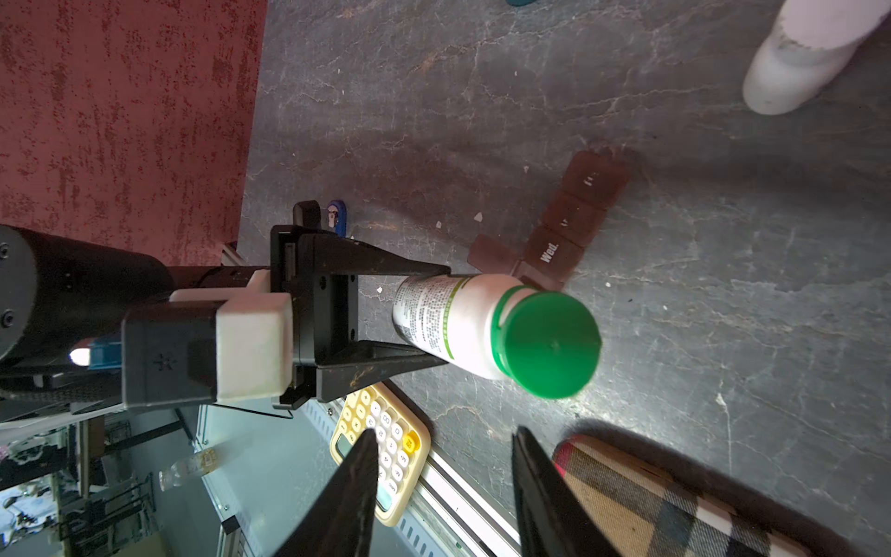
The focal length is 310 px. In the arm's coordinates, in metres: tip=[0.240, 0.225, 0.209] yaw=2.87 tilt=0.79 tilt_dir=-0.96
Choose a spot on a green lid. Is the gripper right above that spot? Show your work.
Green lid: pixel (545, 343)
Spot straight below the gripper: (587, 337)
Error right in the picture ≈ 0.019 m, after correcting for the viewing angle (in raw pixels, the point is left of the landing spot)
Error up in the picture ≈ 0.025 m
Picture right, in the arm's axes = (cos(yaw), sin(yaw)) = (cos(2.87), sin(2.87)) = (-0.963, 0.268)
Picture up, in the arm's axes = (-sin(yaw), cos(yaw)) = (-0.268, -0.963)
Move = error right × picture right + error up × picture up = 0.019 × (-0.963, 0.268) + 0.025 × (-0.268, -0.963) = (-0.025, -0.019) m
Target = tip + move = (0.240, 0.225) + (-0.025, -0.019) = (0.215, 0.206) m
Distance to move = √((-0.025)² + (-0.019)²) = 0.031 m
Lined up (within 0.02 m)? 0.031 ≥ 0.02, so no
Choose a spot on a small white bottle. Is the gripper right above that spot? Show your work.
Small white bottle: pixel (506, 329)
Spot straight below the gripper: (587, 337)
Error right in the picture ≈ 0.005 m, after correcting for the viewing angle (in raw pixels, the point is left of the landing spot)
Error up in the picture ≈ 0.028 m
Picture right, in the arm's axes = (cos(yaw), sin(yaw)) = (cos(2.87), sin(2.87)) = (-0.963, 0.268)
Picture up, in the arm's axes = (-sin(yaw), cos(yaw)) = (-0.268, -0.963)
Move = error right × picture right + error up × picture up = 0.005 × (-0.963, 0.268) + 0.028 × (-0.268, -0.963) = (-0.012, -0.026) m
Target = tip + move = (0.240, 0.225) + (-0.012, -0.026) = (0.228, 0.199) m
Distance to move = √((-0.012)² + (-0.026)²) = 0.029 m
Lined up (within 0.02 m)? 0.029 ≥ 0.02, so no
